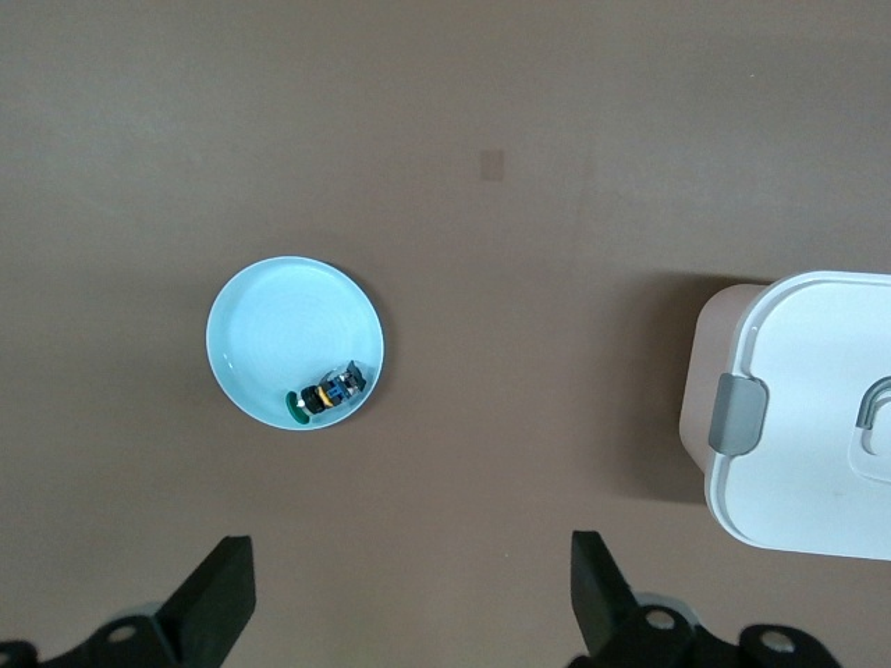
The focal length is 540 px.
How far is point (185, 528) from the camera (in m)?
0.623
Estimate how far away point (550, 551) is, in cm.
62.1
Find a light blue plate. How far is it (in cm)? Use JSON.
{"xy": [277, 336], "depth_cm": 57.2}
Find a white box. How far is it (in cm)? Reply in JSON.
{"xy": [809, 419], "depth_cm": 42.5}
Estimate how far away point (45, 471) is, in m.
0.611
